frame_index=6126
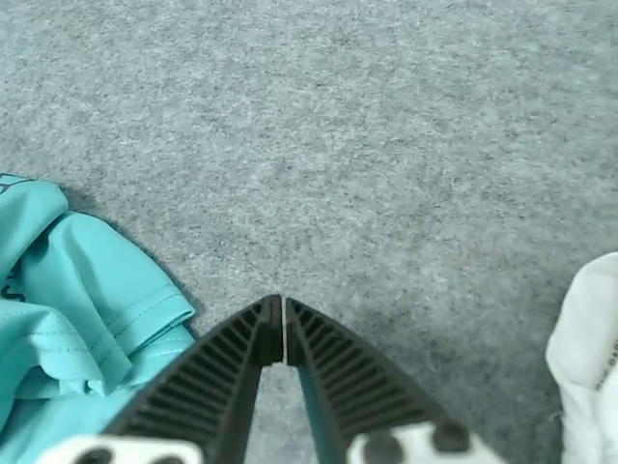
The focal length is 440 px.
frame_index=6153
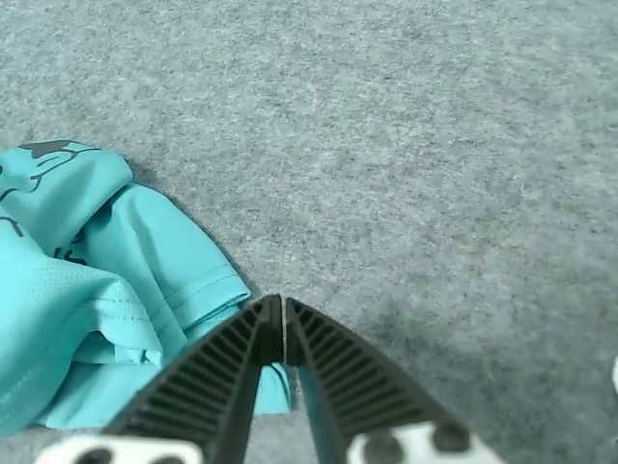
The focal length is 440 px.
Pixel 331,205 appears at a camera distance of 186 millimetres.
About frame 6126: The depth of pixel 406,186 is 200 millimetres.
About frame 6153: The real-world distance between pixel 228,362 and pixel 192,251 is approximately 79 millimetres.
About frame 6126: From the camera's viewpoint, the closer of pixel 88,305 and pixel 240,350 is pixel 240,350.
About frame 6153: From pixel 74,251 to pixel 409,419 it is 145 millimetres.
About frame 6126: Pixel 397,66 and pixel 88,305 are 176 millimetres apart.
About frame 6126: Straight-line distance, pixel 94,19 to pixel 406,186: 177 millimetres.
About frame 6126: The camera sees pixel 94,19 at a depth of 224 millimetres.
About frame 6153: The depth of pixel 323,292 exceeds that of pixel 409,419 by 92 millimetres.
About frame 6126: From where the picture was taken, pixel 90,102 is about 211 millimetres away.
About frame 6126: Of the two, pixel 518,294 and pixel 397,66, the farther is pixel 397,66.
